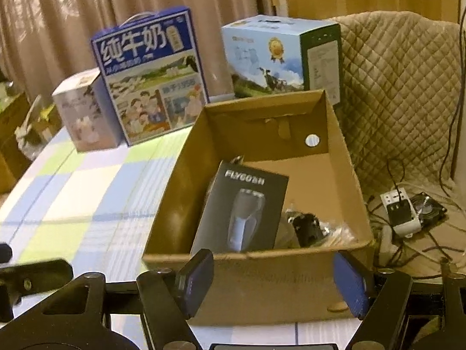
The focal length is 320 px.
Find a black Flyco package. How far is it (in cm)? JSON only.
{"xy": [242, 214], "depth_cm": 33.2}
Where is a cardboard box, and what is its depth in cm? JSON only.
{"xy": [272, 53], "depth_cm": 64.7}
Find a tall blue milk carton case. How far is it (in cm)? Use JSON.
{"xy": [148, 59], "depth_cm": 62.8}
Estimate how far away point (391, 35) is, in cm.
73.7
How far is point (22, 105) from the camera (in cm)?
122.6
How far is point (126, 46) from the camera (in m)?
0.591
